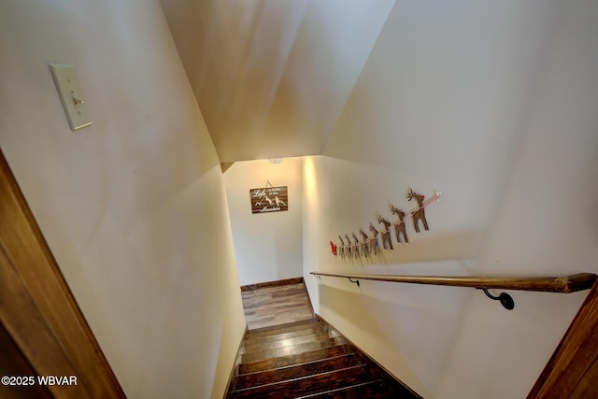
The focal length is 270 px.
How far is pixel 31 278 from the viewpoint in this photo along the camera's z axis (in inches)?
16.6

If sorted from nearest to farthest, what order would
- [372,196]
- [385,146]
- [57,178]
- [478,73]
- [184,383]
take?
[57,178] < [478,73] < [184,383] < [385,146] < [372,196]

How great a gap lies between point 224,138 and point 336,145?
0.97m

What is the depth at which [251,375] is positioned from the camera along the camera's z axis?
212cm

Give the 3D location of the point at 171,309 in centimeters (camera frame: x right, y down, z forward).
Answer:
(-50, 43, 104)

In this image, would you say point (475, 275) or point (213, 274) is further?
point (213, 274)

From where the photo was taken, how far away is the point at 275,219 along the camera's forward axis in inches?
185

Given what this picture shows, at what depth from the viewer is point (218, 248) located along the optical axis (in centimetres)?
219

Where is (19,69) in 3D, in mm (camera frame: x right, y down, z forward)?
(-477, -221, 456)

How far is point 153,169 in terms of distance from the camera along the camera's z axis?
100 cm

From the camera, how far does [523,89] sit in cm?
64

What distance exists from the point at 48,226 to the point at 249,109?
1719 millimetres

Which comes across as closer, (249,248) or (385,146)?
(385,146)

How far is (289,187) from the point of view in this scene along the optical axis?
4.52m

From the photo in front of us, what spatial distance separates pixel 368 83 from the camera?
1573 millimetres

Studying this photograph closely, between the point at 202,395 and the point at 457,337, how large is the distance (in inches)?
47.9

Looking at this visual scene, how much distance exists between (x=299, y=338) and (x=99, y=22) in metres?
3.21

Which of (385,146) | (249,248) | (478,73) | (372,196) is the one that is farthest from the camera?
(249,248)

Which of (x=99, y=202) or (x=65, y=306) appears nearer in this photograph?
(x=65, y=306)

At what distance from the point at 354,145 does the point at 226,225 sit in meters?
1.62

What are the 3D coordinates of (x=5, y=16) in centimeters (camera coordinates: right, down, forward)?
(-48, -30, 44)

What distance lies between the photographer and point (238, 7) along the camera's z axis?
1.35 m

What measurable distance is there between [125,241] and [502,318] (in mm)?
1132
